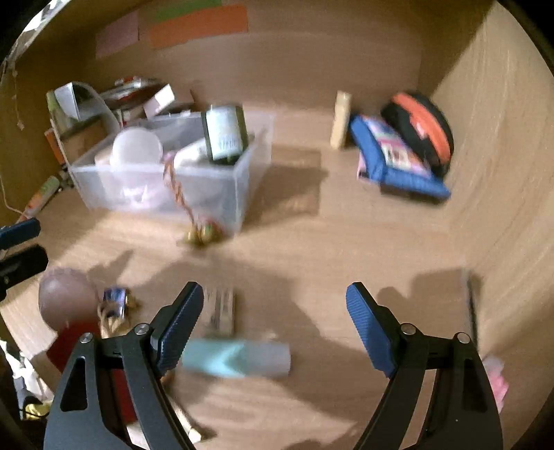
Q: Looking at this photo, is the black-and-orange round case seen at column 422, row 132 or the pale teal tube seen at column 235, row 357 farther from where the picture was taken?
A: The black-and-orange round case.
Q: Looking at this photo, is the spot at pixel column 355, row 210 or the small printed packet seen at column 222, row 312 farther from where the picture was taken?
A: The spot at pixel column 355, row 210.
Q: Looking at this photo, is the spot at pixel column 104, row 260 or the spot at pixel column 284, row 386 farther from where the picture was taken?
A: The spot at pixel column 104, row 260.
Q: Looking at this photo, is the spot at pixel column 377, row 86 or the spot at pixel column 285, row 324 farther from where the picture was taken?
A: The spot at pixel column 377, row 86.
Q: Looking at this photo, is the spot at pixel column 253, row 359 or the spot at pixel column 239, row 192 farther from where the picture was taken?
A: The spot at pixel column 239, row 192.
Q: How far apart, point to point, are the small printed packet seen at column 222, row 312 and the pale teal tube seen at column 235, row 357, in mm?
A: 34 millimetres.
